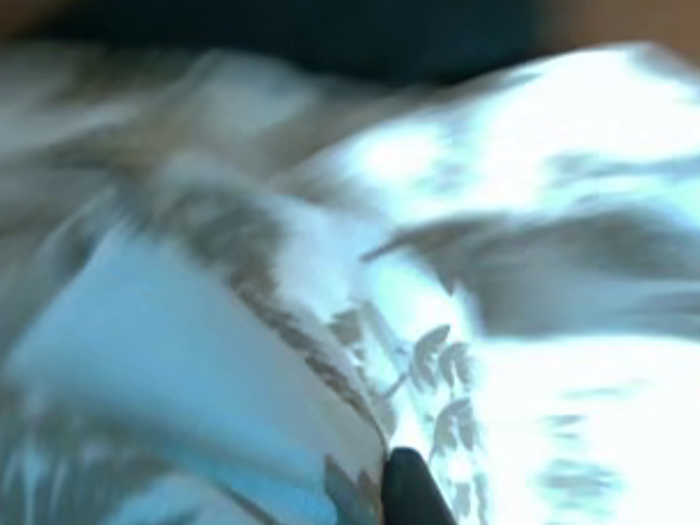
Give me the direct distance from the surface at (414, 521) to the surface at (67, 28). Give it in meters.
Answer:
0.265
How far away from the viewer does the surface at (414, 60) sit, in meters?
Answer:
0.298
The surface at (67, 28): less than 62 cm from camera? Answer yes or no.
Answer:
Yes
